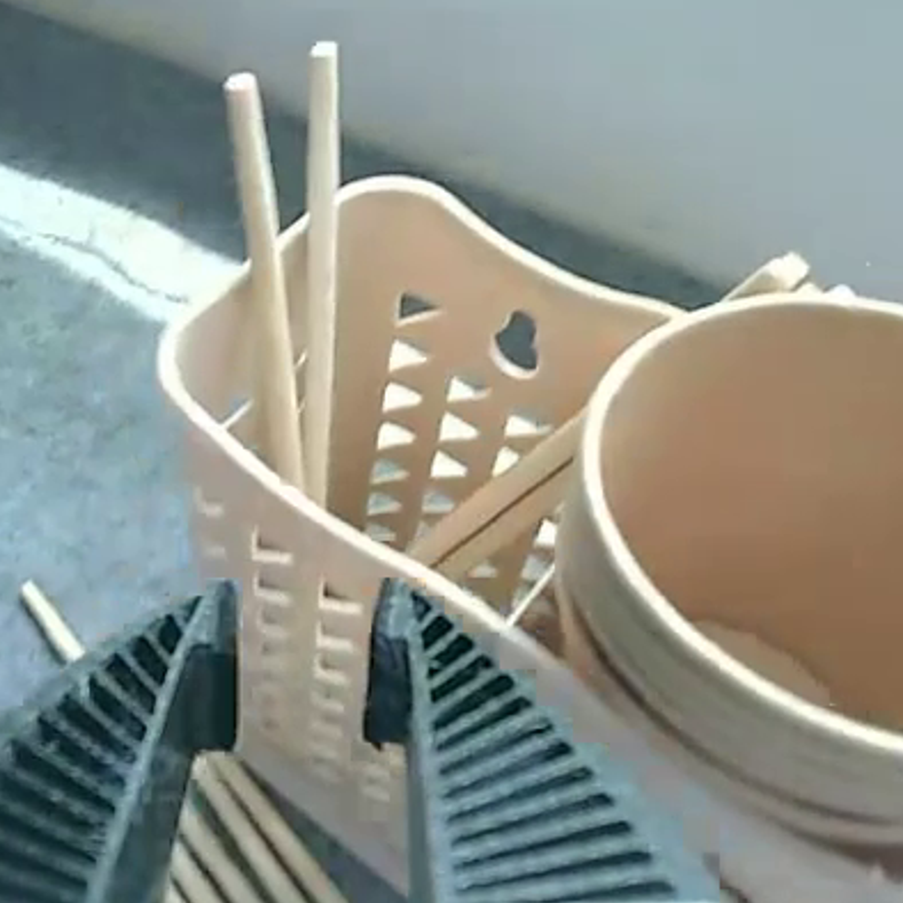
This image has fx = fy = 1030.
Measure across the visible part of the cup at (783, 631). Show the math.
True span ≈ 7.5 cm
Endpoints: (783, 294), (783, 821)
Span in pixels = 821 − 294 = 527 px
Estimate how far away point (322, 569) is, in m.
0.17
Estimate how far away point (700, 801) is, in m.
0.14
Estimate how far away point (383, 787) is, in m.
0.24
